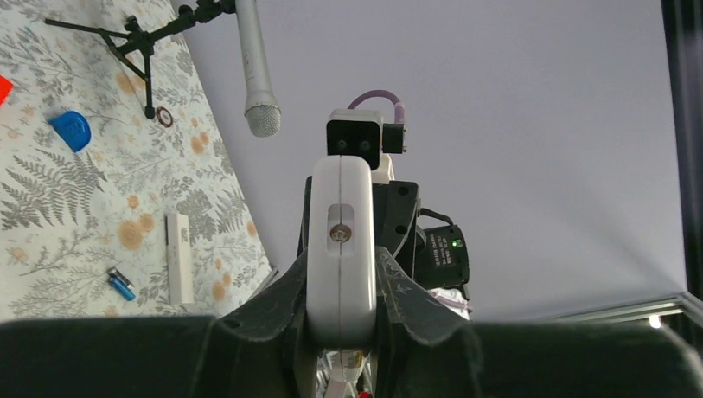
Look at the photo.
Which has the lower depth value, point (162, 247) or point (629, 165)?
point (162, 247)
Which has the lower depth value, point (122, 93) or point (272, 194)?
point (122, 93)
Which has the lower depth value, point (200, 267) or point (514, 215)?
point (200, 267)
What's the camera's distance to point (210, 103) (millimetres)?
899 millimetres
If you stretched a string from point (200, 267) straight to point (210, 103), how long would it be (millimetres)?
418 millimetres
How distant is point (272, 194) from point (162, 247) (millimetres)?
356 millimetres
